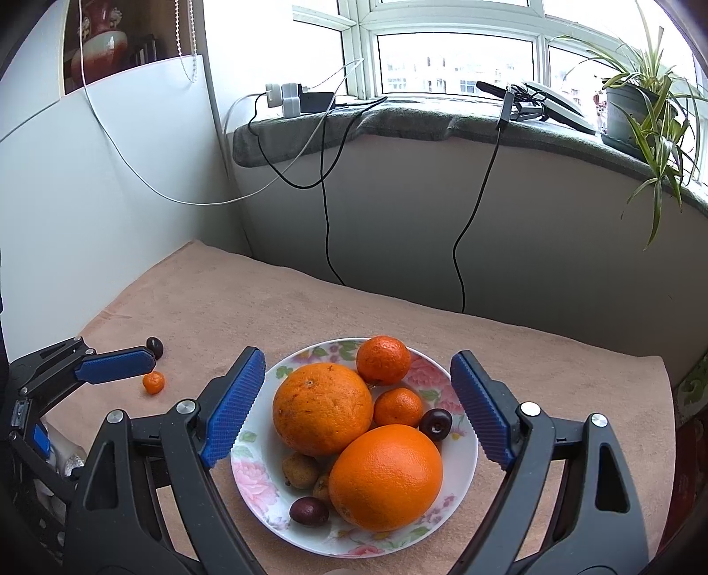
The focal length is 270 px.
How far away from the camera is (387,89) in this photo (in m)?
0.946

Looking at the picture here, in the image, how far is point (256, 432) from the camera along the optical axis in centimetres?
17.7

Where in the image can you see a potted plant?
(637, 106)

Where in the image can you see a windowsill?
(421, 120)

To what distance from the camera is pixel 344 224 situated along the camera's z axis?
1.466ft

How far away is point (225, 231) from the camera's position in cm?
57.1

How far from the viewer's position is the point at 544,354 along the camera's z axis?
220 mm

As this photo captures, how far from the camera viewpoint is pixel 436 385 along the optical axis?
0.636 ft

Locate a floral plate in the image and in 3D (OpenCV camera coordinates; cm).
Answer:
(261, 495), at (-6.4, 14.7, 13.4)

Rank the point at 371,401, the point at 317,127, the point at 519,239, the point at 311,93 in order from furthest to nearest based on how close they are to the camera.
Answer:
1. the point at 311,93
2. the point at 317,127
3. the point at 519,239
4. the point at 371,401

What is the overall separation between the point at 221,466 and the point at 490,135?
44.4 centimetres

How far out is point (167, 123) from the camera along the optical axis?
354mm

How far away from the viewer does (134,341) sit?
0.284 m

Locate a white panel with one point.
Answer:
[87, 199]

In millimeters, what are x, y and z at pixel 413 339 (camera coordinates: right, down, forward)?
(57, 59, 261)

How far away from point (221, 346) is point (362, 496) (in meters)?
0.234

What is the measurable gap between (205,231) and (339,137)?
1.162 ft

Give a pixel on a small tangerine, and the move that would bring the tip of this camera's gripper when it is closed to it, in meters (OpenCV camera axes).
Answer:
(152, 382), offset (-0.221, 0.076, 0.091)

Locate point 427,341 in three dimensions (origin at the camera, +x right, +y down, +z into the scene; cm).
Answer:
(7.1, 6.1, 25.7)

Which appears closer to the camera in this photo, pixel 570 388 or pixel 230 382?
pixel 230 382

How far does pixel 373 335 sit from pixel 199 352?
200 millimetres

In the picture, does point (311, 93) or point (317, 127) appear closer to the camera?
point (317, 127)

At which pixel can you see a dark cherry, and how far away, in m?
(154, 346), 0.259 m
